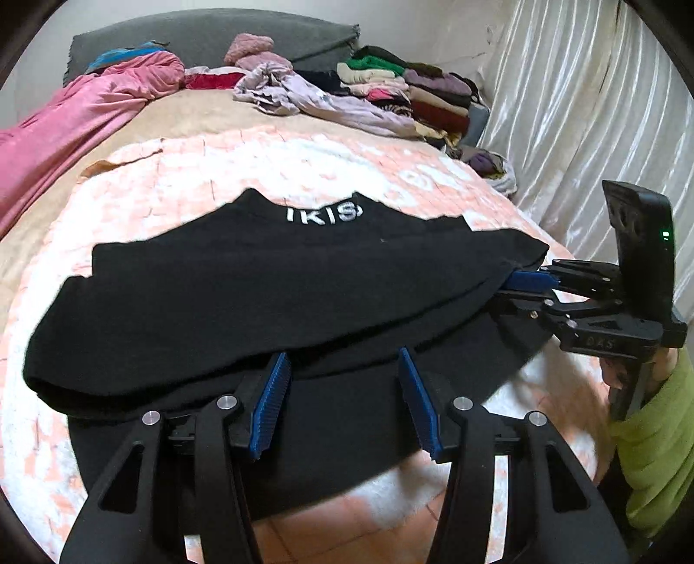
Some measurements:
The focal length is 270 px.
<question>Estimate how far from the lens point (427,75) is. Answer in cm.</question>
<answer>about 137.7 cm</answer>
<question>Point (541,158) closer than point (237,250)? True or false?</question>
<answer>false</answer>
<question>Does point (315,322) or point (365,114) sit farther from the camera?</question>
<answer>point (365,114)</answer>
